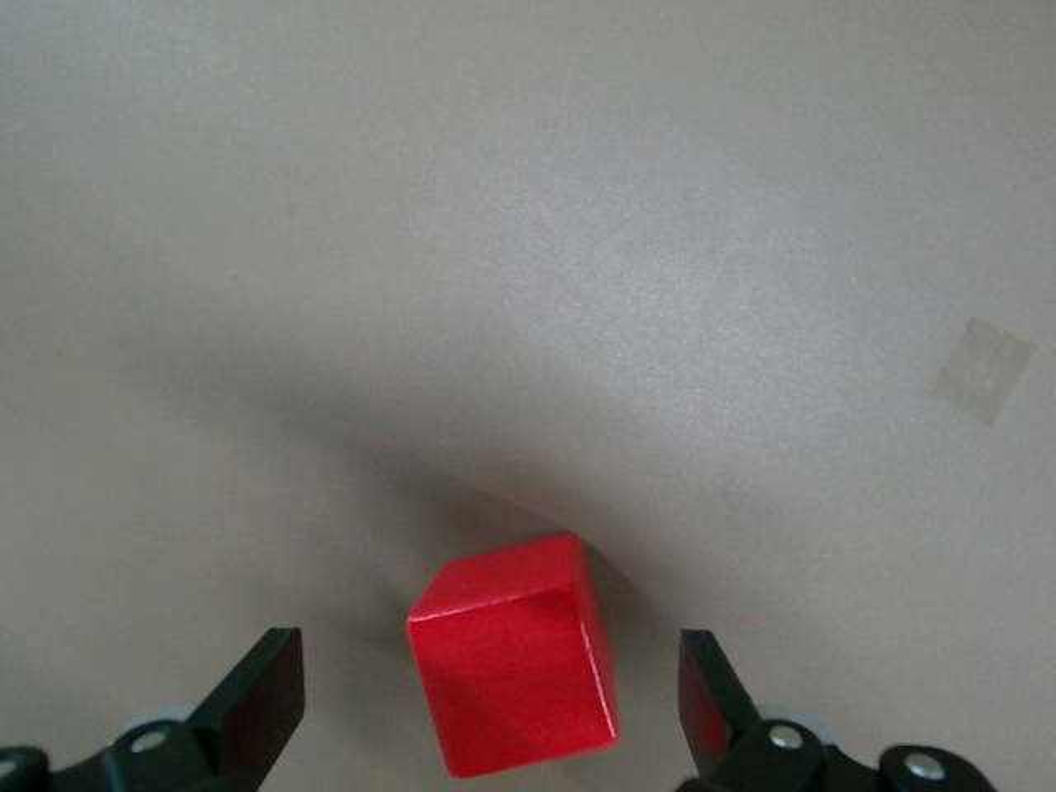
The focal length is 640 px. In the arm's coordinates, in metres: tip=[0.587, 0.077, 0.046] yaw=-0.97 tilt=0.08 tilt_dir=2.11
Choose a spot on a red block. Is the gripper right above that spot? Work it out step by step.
Red block: pixel (507, 631)
Spot straight below the gripper: (496, 632)
Error right in the image: about 0.002 m
Error up in the image: about 0.000 m
Image right, in the arm's axes = (cos(yaw), sin(yaw)) = (cos(-0.97), sin(-0.97)) = (0.565, -0.825)
Image up, in the arm's axes = (-sin(yaw), cos(yaw)) = (0.825, 0.565)
Move = error right * image right + error up * image up = 0.002 * (0.565, -0.825) + 0.000 * (0.825, 0.565) = (0.001, -0.002) m
New position = tip + move = (0.587, 0.077) + (0.001, -0.002) = (0.588, 0.075) m
Length of the move = sqrt(0.001^2 + (-0.002)^2) = 0.002 m
Lined up (within 0.02 m)? 0.002 < 0.02, so yes
